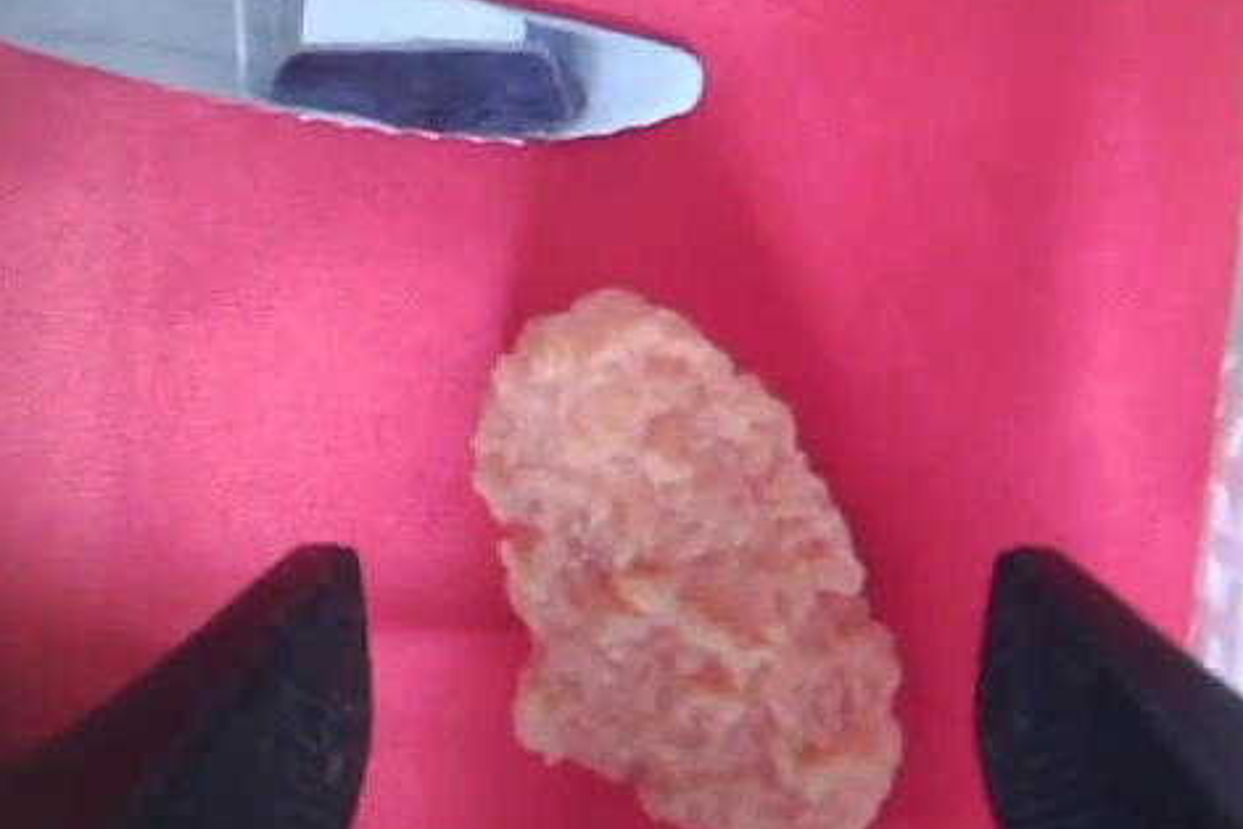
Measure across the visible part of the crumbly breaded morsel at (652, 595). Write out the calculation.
Physical span ≈ 3.8 cm
Endpoints: (520, 617), (858, 561)
Apparent span = sqrt((858 - 520)^2 + (617 - 561)^2) = 343 px
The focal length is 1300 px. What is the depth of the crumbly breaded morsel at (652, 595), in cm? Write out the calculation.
Depth = focal length * physical span / apparent span = 1300 * 3.8 / 343 = 14.4 cm
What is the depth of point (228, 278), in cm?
14.8
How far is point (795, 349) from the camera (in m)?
0.155
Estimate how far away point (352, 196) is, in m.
0.149
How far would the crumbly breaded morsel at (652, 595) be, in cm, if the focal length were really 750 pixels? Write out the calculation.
Depth = focal length * physical span / apparent span = 750 * 3.8 / 343 = 8.3 cm
